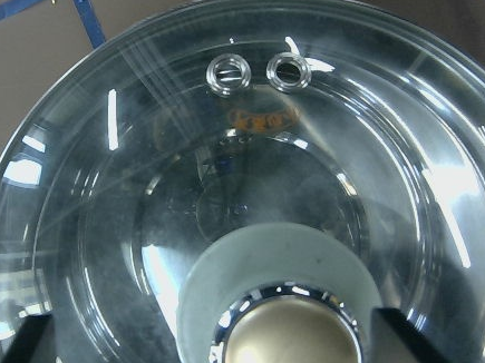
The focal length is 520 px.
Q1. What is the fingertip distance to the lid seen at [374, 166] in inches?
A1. 5.6

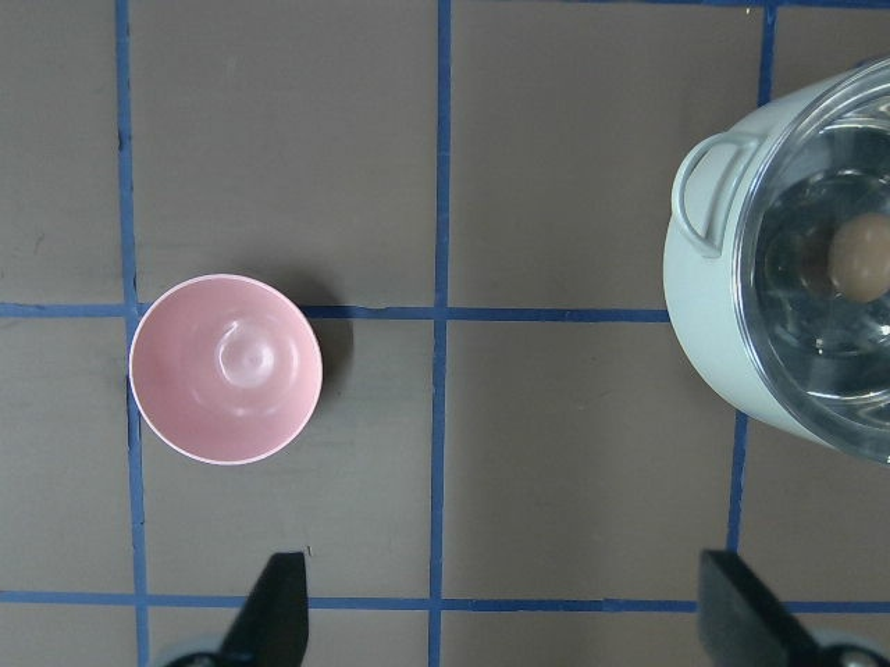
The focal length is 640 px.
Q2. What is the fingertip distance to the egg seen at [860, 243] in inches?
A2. 15.5

